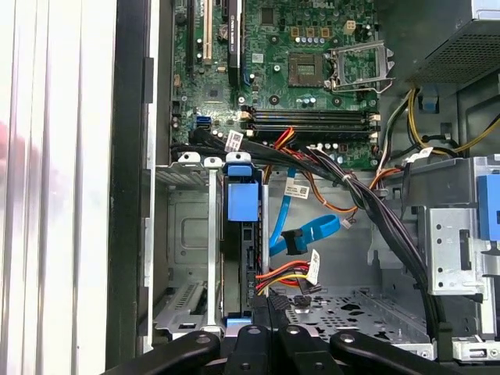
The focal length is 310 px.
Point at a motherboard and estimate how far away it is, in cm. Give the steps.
Pixel: (264, 66)
Edges: (173, 82), (377, 84)
Size in pixels = sqrt((377 - 173)**2 + (84 - 82)**2) = 204 px
Real size ~ 23.6 cm
Distance = focal length * real size / size in pixels = 310 * 23.6 / 204 = 35.9 cm
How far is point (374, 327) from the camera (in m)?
0.267
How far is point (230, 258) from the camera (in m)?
0.219
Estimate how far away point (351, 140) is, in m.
0.366
